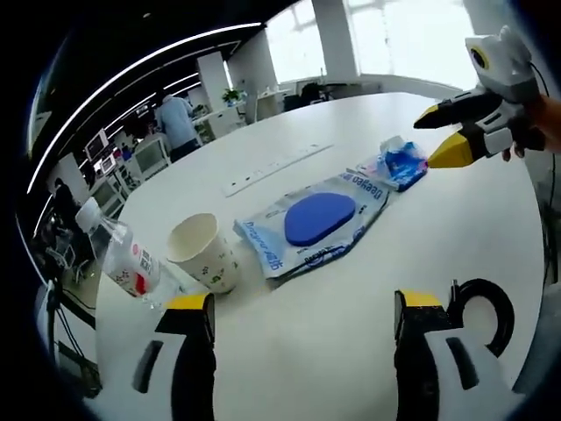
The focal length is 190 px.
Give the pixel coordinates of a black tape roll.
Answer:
(483,311)

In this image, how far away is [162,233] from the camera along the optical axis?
0.319 metres

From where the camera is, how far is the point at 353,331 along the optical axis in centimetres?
14.6

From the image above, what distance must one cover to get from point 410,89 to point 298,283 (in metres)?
2.529

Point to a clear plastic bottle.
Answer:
[127,259]

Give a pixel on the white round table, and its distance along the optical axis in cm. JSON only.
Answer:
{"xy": [351, 288], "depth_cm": 18.1}

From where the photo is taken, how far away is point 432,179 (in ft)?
0.935

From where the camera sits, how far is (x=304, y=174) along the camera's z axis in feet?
1.201

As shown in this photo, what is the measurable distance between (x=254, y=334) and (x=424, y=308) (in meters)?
0.160

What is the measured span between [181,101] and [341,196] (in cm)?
256.5

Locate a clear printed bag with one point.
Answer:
(316, 224)

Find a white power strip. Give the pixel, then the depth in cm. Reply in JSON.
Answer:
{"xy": [276, 167], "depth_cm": 41.3}

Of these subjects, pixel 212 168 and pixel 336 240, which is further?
pixel 212 168

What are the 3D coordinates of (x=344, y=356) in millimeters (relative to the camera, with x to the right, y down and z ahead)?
(42, 128, 130)

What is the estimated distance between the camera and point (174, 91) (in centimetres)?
366.6

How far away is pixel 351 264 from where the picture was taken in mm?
203

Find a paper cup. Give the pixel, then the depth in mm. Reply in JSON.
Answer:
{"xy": [206, 253], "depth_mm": 155}

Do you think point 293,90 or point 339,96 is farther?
point 293,90

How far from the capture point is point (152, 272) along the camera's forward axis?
14.8cm

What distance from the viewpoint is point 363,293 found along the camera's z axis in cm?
17.4

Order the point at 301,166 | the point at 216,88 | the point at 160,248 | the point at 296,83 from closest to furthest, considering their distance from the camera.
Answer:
the point at 160,248 → the point at 301,166 → the point at 296,83 → the point at 216,88

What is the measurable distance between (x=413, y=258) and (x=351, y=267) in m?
0.079

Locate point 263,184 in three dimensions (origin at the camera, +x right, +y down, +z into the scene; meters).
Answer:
(-0.071, -0.064, 0.367)
